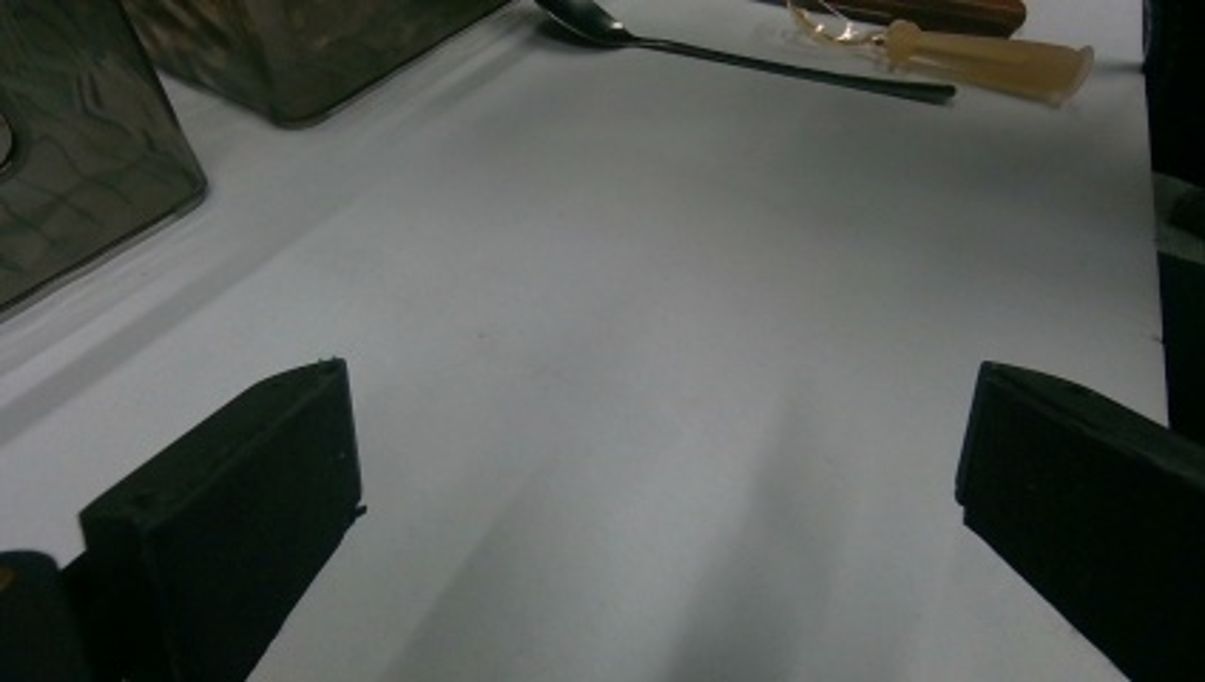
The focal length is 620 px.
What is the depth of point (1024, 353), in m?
0.174
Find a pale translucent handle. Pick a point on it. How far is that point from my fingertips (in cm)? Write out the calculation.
Where the fingertips would meet: pixel (655, 382), depth ≈ 11.4 cm
Pale translucent handle: pixel (1030, 69), depth ≈ 25.5 cm
Forward = object depth - fingertip depth = 25.5 - 11.4 = 14.1 cm
Right of the fingertips ≈ 16.9 cm
Down from the fingertips ≈ -12.1 cm
Distance = √(forward² + right² + down²) = √(14.1² + 16.9² + (-12.1)²) = 25.1 cm
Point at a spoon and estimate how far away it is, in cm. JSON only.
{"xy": [609, 35], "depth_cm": 25.0}
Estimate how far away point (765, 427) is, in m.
0.150
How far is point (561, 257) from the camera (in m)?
0.179
